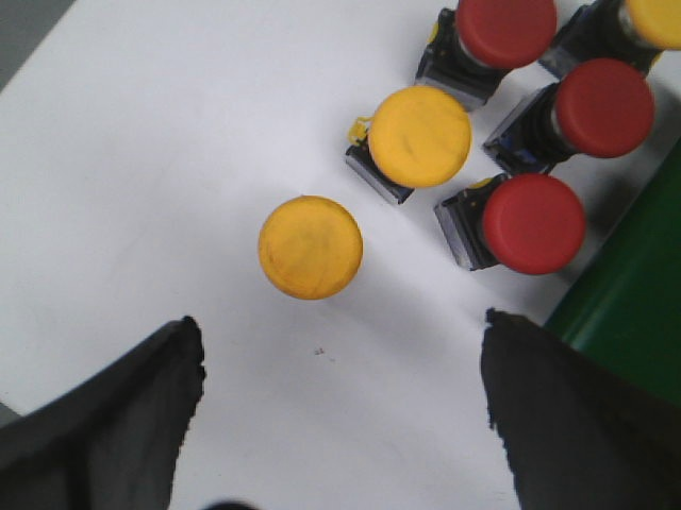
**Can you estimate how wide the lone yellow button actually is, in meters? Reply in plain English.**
The lone yellow button measures 0.039 m across.

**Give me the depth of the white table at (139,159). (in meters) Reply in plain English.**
The distance from the camera to the white table comes out to 0.257 m.

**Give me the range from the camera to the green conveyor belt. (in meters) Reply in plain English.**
The green conveyor belt is at a depth of 0.208 m.

